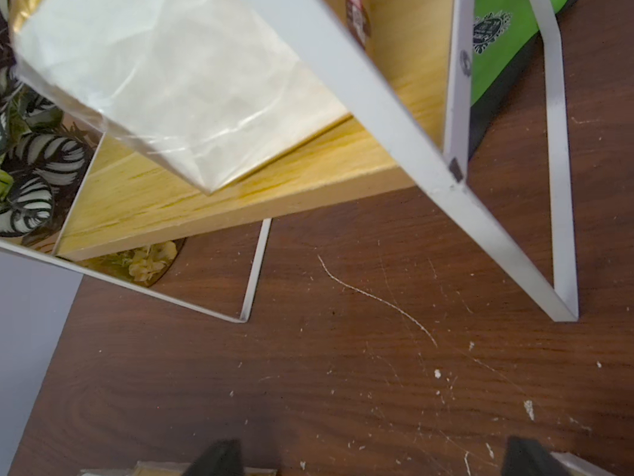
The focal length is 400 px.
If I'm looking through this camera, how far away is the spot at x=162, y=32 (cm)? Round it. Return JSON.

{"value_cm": 12}

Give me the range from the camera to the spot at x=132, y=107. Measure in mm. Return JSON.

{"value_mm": 133}

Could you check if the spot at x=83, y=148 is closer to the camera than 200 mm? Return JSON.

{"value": false}

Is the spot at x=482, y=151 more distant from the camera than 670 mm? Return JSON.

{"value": false}

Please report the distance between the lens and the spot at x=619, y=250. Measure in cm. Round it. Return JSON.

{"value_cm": 21}

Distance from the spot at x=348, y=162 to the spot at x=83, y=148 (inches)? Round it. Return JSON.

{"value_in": 13}

